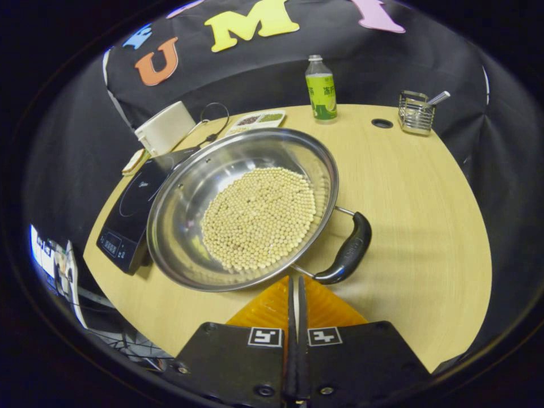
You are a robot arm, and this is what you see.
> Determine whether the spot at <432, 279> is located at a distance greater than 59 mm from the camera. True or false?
true
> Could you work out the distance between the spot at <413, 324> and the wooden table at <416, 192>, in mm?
211 mm
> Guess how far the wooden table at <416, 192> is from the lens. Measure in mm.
211 mm
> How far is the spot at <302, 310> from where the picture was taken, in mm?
89 mm
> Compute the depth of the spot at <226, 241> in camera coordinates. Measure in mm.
242 mm
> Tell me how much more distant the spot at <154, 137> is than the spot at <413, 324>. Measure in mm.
398 mm
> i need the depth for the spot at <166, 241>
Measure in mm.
228 mm
